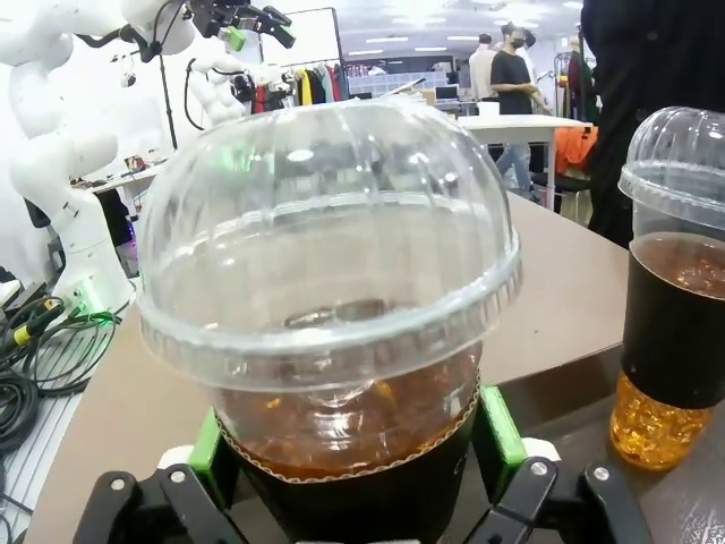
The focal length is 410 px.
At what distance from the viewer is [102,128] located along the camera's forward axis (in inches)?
26.31

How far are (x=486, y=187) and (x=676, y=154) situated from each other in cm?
9.7

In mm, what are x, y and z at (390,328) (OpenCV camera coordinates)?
(5, 8, 75)

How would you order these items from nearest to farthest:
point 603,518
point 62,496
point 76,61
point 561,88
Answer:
point 603,518 → point 62,496 → point 76,61 → point 561,88

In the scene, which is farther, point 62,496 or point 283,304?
point 62,496

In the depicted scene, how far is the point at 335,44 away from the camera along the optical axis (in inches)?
169.66

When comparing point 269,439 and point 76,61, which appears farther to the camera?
point 76,61

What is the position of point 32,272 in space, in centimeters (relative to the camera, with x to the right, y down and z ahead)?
(-282.7, -8.9, 268.6)

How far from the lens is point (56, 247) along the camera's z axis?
9.535 feet

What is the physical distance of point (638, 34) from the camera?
39.2cm

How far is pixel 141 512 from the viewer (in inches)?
3.13

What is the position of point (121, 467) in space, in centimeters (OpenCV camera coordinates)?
(-16.1, 12.2, 22.0)

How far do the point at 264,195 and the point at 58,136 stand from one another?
2.608 feet

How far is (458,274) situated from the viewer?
82mm

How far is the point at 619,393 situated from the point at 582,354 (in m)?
0.092

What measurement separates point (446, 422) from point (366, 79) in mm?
5746

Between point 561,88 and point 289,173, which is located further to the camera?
point 561,88

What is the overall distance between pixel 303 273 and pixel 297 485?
0.170ft

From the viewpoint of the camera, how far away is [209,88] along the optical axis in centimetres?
211.0

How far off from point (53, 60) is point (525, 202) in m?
1.030

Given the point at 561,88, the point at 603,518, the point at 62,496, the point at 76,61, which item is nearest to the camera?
the point at 603,518

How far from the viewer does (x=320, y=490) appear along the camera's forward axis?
0.090 metres

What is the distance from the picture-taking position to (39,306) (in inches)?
29.27
